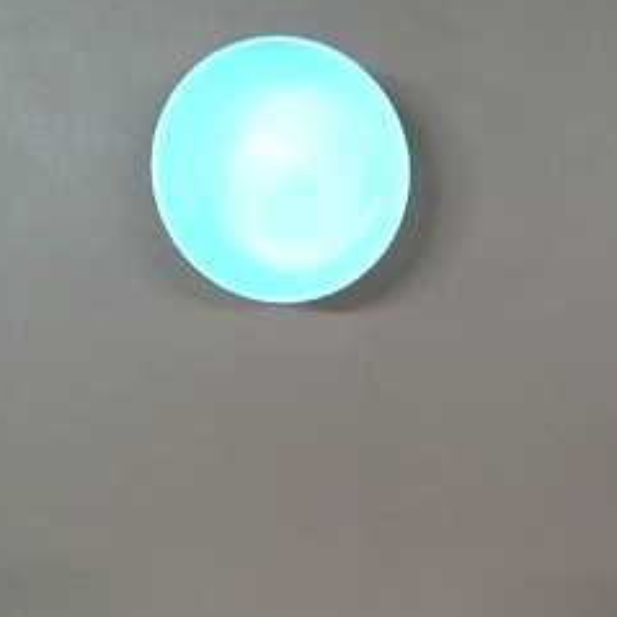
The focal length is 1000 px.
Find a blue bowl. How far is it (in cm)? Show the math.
Location: (280, 174)
Edges: (281, 37), (281, 303)
Apparent size = 303 − 37 = 266 px
True size ≈ 12.2 cm
Depth = focal length × true size / apparent size = 1000 × 12.2 / 266 = 45.9 cm
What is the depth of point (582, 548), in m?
0.540
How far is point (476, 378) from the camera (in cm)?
52.3
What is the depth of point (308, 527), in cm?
53.8
